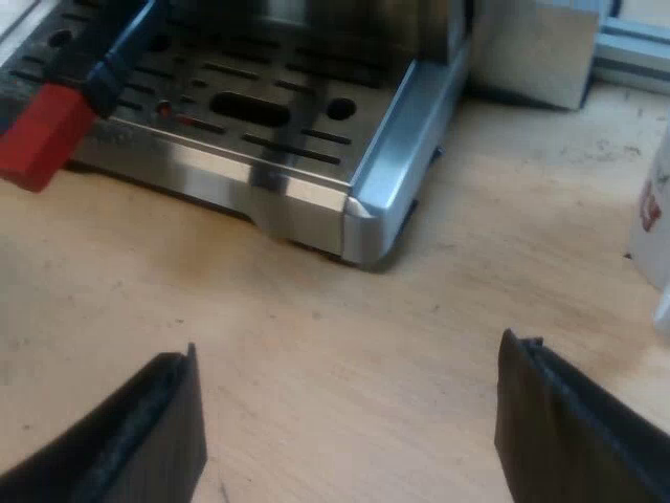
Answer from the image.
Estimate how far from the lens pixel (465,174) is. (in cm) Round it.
43 cm
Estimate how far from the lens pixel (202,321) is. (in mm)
397 mm
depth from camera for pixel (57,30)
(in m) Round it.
0.47 m
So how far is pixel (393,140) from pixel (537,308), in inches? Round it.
5 in
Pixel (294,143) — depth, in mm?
386 mm
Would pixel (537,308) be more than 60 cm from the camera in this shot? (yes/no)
no
